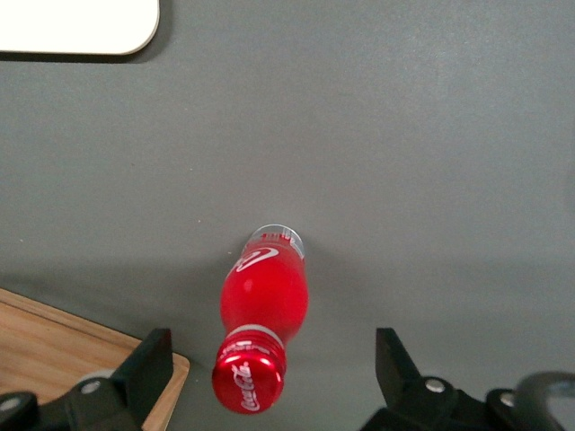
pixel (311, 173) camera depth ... 11.8in
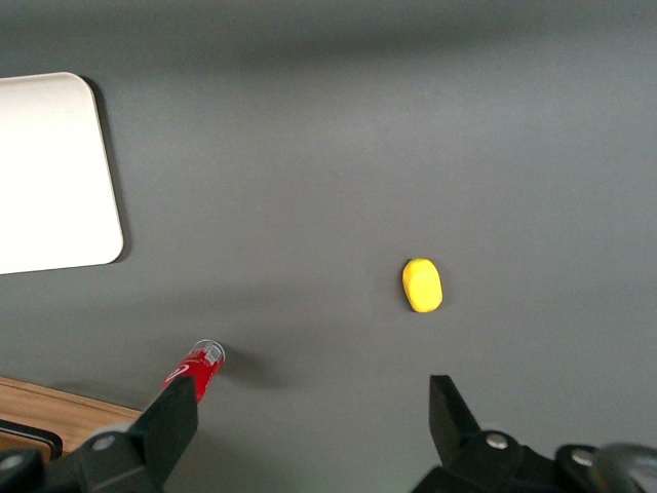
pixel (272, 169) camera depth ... 22.3in
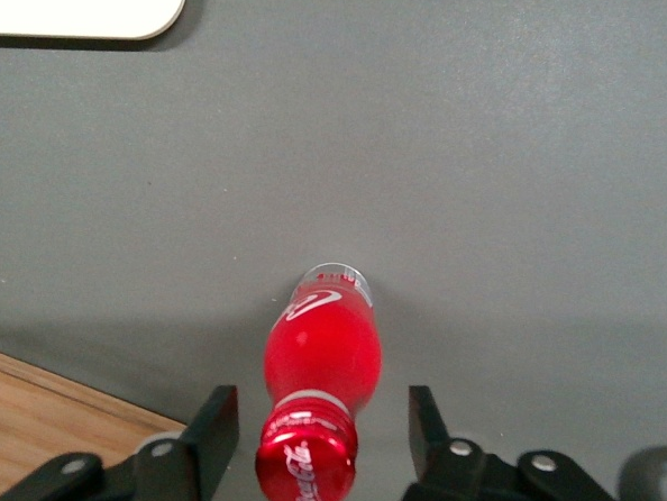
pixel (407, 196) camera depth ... 11.3in
